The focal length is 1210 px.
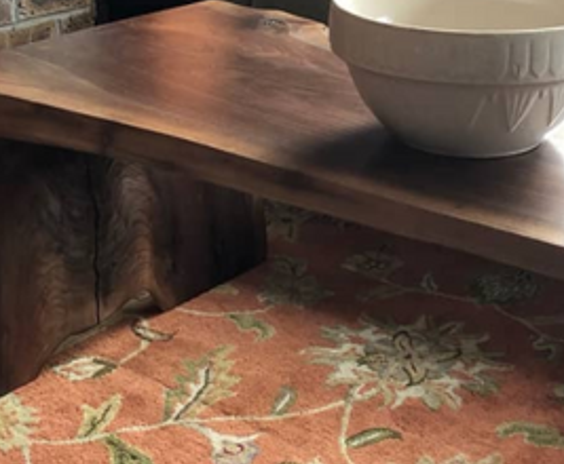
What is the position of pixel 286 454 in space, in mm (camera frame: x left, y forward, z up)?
(-6, 1446, -264)

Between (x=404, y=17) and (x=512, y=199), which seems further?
(x=404, y=17)

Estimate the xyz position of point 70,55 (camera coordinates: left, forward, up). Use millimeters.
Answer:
(252, 1479, 212)

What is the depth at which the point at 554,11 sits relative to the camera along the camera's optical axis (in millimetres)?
1279

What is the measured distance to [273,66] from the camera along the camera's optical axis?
57.4 inches

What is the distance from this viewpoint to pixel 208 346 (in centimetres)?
170

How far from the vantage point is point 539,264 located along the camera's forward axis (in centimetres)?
98

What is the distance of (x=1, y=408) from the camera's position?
156 cm

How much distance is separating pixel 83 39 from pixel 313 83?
13.1 inches

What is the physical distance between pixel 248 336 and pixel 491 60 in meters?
0.75

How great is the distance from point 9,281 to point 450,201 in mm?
719

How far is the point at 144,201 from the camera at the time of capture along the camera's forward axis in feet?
5.74

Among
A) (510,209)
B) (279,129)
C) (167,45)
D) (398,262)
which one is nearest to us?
(510,209)

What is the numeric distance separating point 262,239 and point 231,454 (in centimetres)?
57

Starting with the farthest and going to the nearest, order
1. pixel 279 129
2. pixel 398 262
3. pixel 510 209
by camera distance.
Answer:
pixel 398 262 → pixel 279 129 → pixel 510 209

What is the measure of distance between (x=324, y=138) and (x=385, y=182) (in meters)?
0.13

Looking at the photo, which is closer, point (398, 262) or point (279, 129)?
point (279, 129)

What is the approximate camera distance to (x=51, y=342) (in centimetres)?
165

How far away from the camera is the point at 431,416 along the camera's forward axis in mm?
1520

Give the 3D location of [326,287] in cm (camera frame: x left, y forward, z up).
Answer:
(-7, 187, -9)

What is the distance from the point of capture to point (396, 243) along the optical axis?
204 centimetres

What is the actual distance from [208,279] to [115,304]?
0.19m
